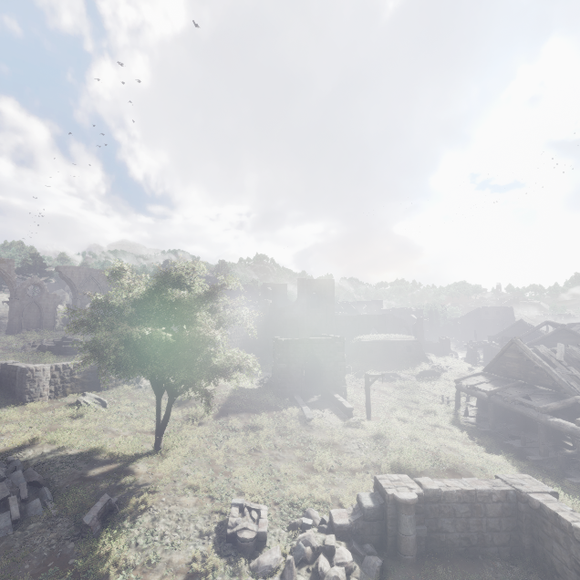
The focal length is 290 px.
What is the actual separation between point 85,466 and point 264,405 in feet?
35.5

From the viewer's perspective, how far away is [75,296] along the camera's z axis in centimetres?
4541

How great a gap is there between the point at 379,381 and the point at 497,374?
1162 centimetres

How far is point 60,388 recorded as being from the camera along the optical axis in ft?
67.8

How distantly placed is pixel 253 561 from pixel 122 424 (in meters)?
12.7

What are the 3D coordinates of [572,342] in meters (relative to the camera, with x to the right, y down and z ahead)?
(30.14, 5.69, 31.13)

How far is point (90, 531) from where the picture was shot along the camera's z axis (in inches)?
368

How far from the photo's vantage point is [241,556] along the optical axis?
912 centimetres

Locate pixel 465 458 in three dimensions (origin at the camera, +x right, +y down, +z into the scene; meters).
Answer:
(9.45, 9.10, 15.67)

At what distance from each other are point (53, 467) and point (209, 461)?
6.58 meters

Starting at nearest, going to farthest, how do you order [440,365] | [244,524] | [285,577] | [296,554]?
[285,577] → [296,554] → [244,524] → [440,365]

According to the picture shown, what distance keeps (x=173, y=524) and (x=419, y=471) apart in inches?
442

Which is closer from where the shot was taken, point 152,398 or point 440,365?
point 152,398

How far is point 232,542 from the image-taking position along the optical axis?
9.50 m

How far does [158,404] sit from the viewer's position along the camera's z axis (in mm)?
15250

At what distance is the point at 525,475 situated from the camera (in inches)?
441

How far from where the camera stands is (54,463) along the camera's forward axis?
12839mm

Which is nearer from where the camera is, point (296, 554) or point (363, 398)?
point (296, 554)

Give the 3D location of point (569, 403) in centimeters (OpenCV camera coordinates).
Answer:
(1624, 665, 1693)

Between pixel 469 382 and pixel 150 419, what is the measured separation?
24.7 m

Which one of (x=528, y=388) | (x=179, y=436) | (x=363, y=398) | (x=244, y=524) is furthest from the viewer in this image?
(x=363, y=398)

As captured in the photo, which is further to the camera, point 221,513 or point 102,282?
point 102,282

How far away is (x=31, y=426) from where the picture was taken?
1631 cm
